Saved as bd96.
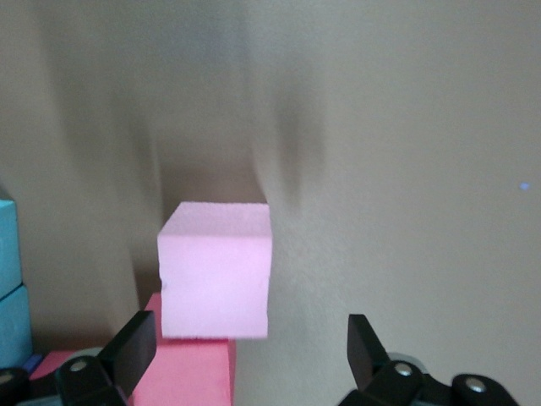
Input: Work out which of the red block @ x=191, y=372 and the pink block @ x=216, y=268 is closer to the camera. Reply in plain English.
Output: It's the pink block.
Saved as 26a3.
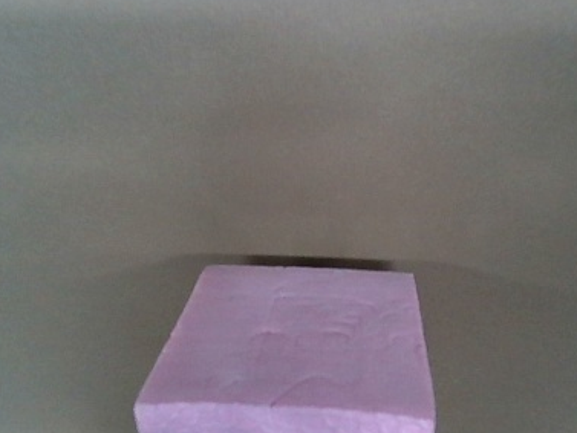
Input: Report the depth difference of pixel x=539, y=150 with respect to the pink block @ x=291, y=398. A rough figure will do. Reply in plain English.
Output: by 43 millimetres
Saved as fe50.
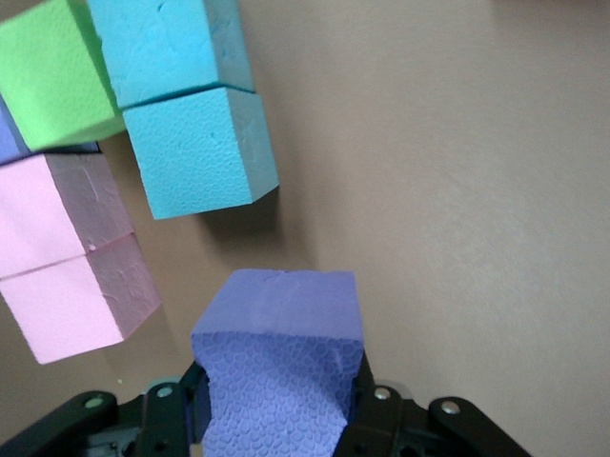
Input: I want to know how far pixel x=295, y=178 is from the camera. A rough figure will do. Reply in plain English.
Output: Estimated at 246 millimetres.
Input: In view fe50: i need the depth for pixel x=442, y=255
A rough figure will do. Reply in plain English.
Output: About 245 millimetres from the camera.
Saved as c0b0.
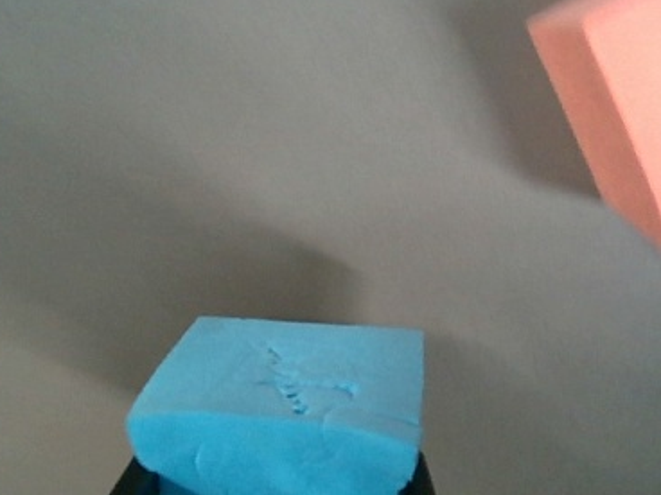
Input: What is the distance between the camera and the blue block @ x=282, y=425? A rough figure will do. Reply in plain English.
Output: Maybe 133 millimetres.
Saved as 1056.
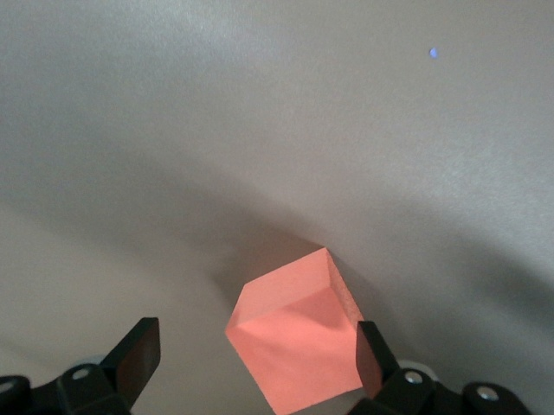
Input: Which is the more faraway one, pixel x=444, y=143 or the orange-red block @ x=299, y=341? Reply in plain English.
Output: Pixel x=444, y=143 is further.
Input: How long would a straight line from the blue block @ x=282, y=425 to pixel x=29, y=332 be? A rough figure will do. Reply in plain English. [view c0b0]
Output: I get 146 millimetres.
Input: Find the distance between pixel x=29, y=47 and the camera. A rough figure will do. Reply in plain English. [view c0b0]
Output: It's roughly 211 millimetres from the lens.
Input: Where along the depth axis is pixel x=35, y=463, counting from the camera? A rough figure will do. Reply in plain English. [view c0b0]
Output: Roughly 260 millimetres.
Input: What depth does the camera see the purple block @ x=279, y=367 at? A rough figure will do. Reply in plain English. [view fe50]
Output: Somewhere near 130 millimetres.
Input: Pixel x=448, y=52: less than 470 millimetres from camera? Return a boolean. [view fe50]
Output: True
